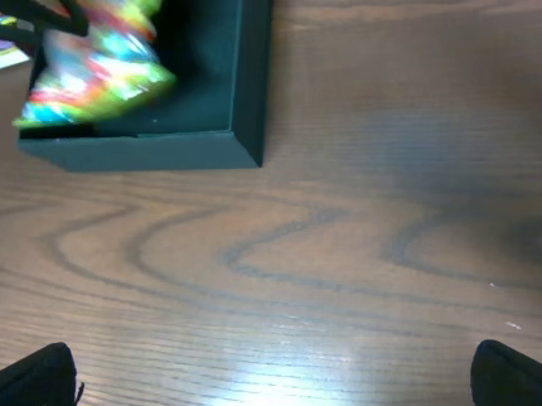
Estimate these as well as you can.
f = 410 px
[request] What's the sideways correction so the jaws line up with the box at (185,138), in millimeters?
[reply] 64 millimeters to the left.
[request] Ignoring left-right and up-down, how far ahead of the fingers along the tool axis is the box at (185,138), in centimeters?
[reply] 24 centimeters.
